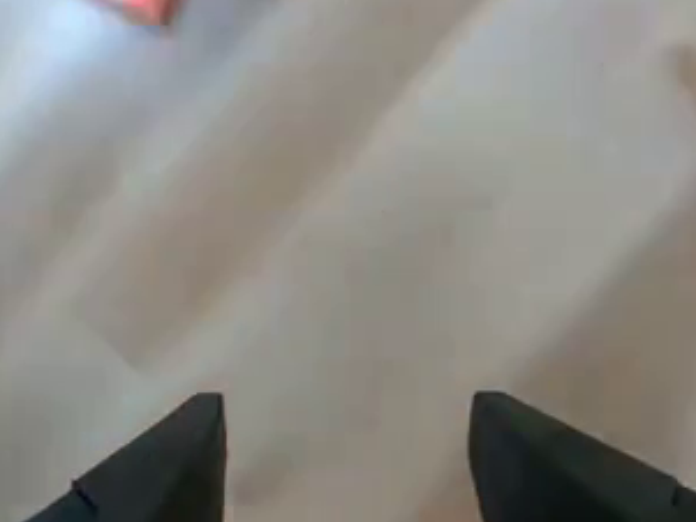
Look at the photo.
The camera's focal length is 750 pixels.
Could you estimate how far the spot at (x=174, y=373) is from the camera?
It's 0.239 metres away.
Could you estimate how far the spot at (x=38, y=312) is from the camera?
It's 0.227 metres away.
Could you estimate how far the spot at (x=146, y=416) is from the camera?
It's 0.240 metres away.
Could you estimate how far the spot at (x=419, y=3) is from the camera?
It's 0.232 metres away.
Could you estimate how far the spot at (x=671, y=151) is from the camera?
It's 0.256 metres away.
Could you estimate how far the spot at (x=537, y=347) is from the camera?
It's 0.262 metres away.
